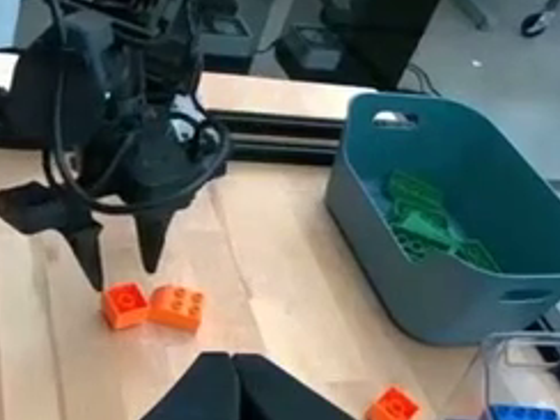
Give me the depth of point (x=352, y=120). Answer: 81.3 centimeters
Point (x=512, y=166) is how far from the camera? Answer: 83.9 centimeters
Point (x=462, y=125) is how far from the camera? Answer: 87.9 centimeters
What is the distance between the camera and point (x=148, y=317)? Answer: 64.0 centimeters
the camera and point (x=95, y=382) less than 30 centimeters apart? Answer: no
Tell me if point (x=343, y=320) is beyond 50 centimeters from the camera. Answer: yes
